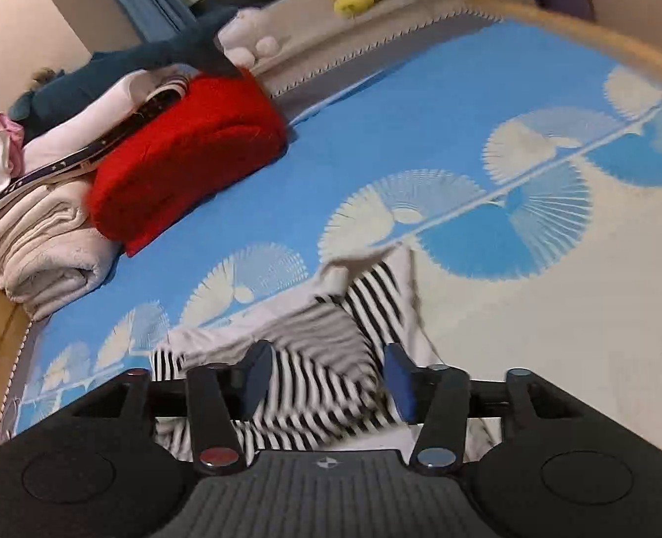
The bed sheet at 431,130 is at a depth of 64.8 cm.
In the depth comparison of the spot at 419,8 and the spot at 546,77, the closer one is the spot at 546,77.
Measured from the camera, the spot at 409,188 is 57.6 cm away.
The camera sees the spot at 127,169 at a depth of 79.4 cm.
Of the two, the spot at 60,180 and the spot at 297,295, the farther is the spot at 60,180.
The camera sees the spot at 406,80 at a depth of 83.8 cm.
